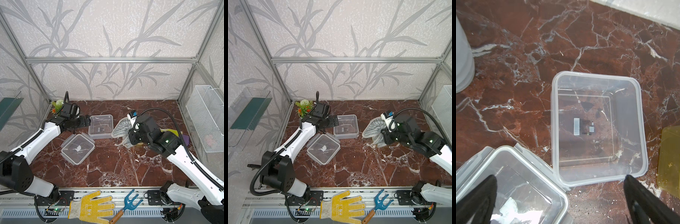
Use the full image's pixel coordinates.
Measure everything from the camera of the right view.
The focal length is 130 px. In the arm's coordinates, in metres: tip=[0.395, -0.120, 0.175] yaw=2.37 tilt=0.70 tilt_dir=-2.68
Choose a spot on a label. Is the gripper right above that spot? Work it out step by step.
Label: pixel (583, 127)
Where the gripper would land: (539, 153)
Offset right in the image: about 0.095 m
Offset up in the image: about 0.051 m
Image right, in the arm's axes = (cos(yaw), sin(yaw)) = (cos(2.37), sin(2.37)) = (-0.717, 0.697)
Image up, in the arm's axes = (-sin(yaw), cos(yaw)) = (-0.697, -0.717)
Move = offset right * image right + offset up * image up = 0.095 * (-0.717, 0.697) + 0.051 * (-0.697, -0.717) = (-0.104, 0.030) m
New position = tip + move = (0.395, -0.120) + (-0.104, 0.030) = (0.291, -0.090) m
Length of the move = sqrt((-0.104)^2 + 0.030^2) = 0.108 m
Lined up (within 0.02 m)? 0.108 >= 0.02, so no
